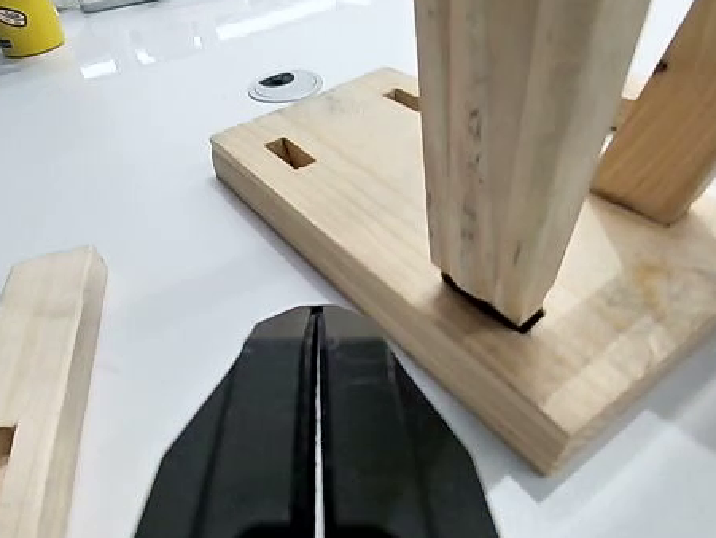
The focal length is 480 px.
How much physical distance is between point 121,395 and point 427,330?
0.389ft

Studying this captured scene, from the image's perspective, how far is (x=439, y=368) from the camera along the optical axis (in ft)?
0.57

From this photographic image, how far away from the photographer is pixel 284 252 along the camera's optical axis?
0.23 m

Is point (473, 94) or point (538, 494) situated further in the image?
point (538, 494)

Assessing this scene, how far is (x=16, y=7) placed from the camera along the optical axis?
47.5cm

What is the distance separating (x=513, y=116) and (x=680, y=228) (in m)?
0.14

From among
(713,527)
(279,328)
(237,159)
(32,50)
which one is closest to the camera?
(279,328)

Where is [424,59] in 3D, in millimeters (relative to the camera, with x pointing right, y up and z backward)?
(14, 46, -110)

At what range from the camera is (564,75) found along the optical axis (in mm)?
88

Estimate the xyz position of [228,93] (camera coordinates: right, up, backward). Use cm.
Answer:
(-10.4, 14.1, -38.4)

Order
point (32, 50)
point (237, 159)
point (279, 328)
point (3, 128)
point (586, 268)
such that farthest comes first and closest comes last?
1. point (32, 50)
2. point (3, 128)
3. point (237, 159)
4. point (586, 268)
5. point (279, 328)

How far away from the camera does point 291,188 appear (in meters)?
0.23

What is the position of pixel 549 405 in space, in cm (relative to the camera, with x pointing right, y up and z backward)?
(5.5, -3.9, -14.4)

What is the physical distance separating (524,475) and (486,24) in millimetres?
127

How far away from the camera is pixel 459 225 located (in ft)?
0.45

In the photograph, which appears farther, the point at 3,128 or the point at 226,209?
the point at 3,128

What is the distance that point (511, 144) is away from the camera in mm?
104

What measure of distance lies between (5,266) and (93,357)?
3.86 inches

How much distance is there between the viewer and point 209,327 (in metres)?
0.20

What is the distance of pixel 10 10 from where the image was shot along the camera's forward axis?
474mm

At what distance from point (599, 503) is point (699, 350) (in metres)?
0.07

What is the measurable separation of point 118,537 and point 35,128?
1.136ft

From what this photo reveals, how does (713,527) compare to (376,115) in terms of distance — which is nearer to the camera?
(713,527)
